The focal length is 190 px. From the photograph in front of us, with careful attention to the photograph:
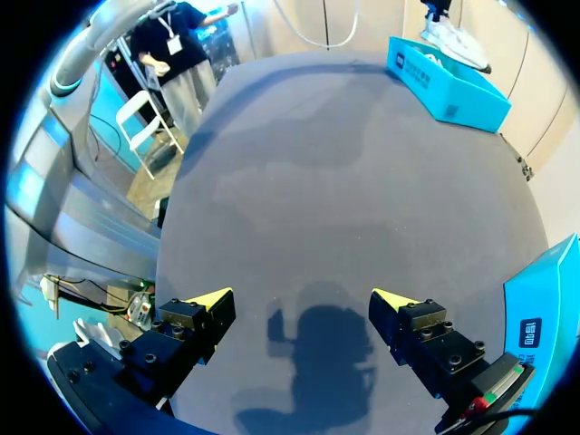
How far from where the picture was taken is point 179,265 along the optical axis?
10.84 inches

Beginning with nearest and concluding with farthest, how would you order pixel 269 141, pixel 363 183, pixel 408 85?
pixel 363 183 < pixel 269 141 < pixel 408 85

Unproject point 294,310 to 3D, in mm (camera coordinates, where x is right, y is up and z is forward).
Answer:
(-12, -115, 234)

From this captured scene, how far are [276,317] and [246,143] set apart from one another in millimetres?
333

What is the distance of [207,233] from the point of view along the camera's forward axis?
293 millimetres

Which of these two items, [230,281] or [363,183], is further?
[363,183]

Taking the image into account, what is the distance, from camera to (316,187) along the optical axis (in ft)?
0.990

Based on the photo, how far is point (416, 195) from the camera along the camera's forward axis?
0.908 ft

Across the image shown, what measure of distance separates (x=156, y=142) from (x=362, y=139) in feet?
8.619

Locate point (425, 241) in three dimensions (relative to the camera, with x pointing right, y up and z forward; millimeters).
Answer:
(186, -28, 246)

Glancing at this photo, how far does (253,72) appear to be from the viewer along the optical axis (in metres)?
0.543

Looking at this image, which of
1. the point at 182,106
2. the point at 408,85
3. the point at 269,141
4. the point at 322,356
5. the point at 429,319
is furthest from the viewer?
the point at 182,106

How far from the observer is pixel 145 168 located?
1.409 metres

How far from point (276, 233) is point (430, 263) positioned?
23.5cm

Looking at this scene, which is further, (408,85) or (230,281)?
(408,85)

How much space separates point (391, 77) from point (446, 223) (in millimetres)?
524

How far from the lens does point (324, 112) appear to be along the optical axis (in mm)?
379

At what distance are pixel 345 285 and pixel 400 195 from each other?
0.552 ft

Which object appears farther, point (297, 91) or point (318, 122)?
point (297, 91)

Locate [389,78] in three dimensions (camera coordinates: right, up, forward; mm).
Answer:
(282, 473, 443)

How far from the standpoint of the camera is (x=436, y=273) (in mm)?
225

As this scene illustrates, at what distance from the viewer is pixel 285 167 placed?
0.326 metres

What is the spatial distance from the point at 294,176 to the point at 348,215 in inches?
4.45
